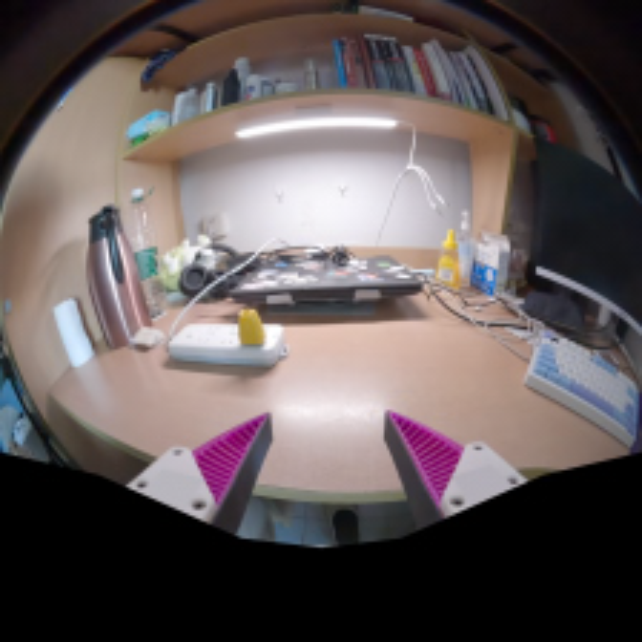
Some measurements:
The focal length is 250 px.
The yellow charger plug seen at 250,328 lies at roughly 12.1 in from the camera.
From the lens, the dark thermos seen at 113,279 is about 13.4 in away.
The distance between the lens and the surface at 176,488 is 2.5 in.
From the camera's viewpoint, the farther of the wooden desk seen at 359,396 and the laptop seen at 325,282 is the laptop.
The direct distance between the wooden desk seen at 359,396 and the dark thermos seen at 113,279 works out to 18.5 in.
